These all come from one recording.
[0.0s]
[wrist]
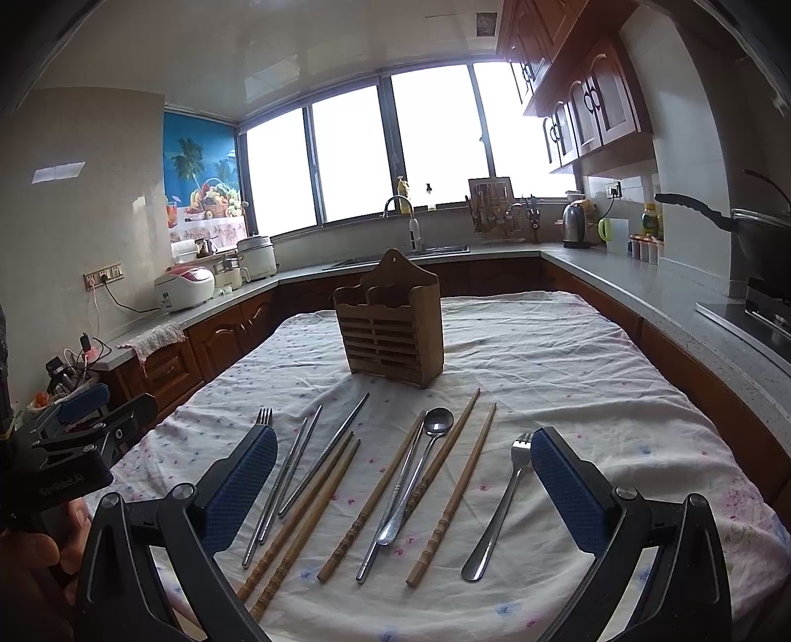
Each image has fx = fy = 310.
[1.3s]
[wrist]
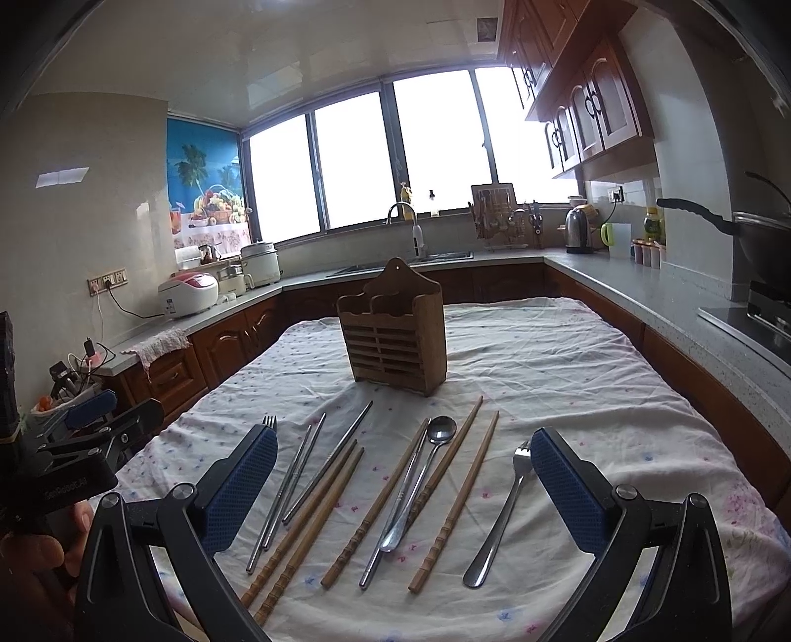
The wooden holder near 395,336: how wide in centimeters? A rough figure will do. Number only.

16

